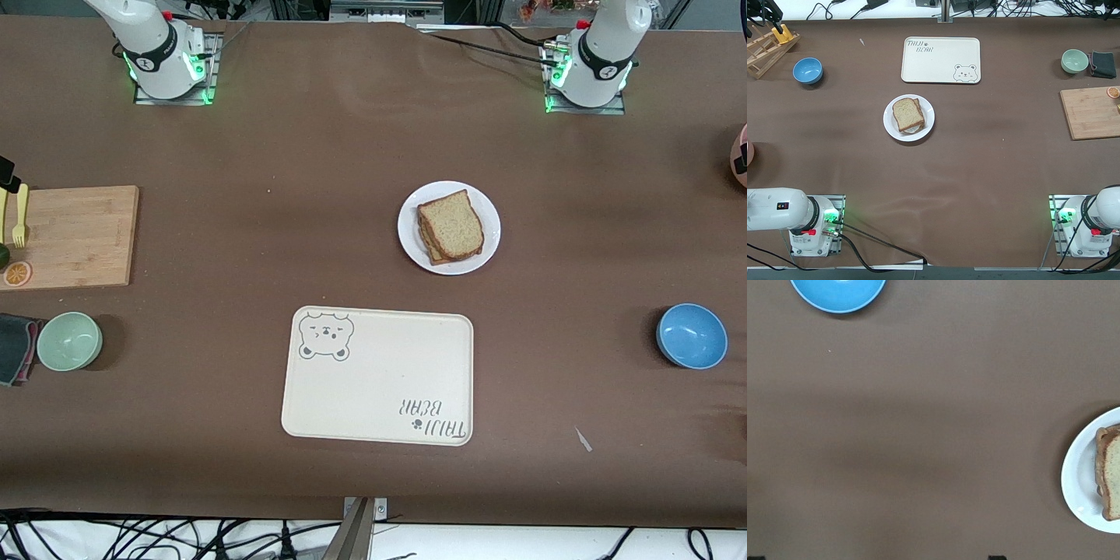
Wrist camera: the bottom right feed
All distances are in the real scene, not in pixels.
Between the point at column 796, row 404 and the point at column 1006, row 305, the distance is 0.351 m.
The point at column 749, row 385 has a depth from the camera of 0.556 m.
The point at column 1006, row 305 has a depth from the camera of 0.555 m.
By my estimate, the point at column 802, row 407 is 0.573 m from the camera.
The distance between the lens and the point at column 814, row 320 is 0.538 m.
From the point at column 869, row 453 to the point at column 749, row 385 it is 0.216 m.
